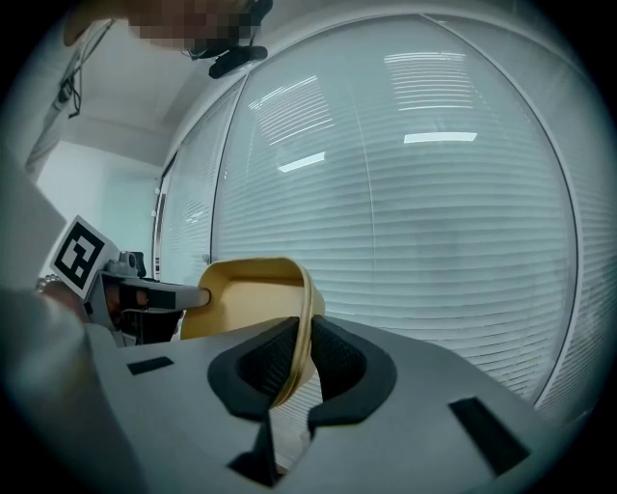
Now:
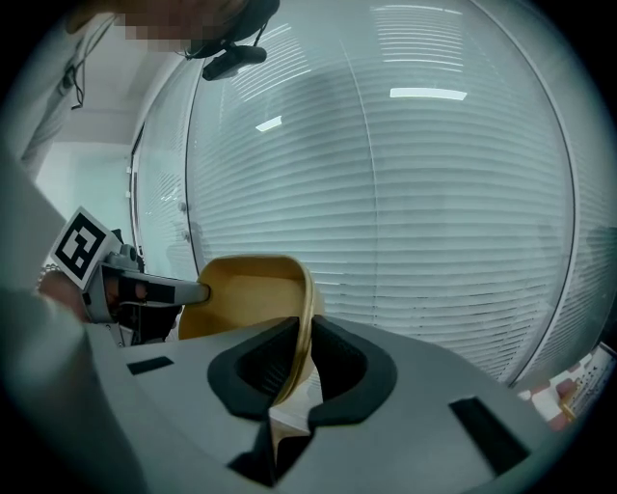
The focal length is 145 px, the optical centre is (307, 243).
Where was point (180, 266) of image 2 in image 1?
hidden
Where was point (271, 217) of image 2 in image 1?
hidden
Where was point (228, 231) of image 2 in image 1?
hidden
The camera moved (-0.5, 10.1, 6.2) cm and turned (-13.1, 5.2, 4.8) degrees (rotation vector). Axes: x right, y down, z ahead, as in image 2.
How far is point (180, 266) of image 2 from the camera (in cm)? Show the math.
Same point in image 1: hidden, so can't triangulate
Depth ≈ 48.5 cm
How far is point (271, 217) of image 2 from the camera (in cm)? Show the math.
Same point in image 1: hidden, so can't triangulate
Depth ≈ 29.9 cm
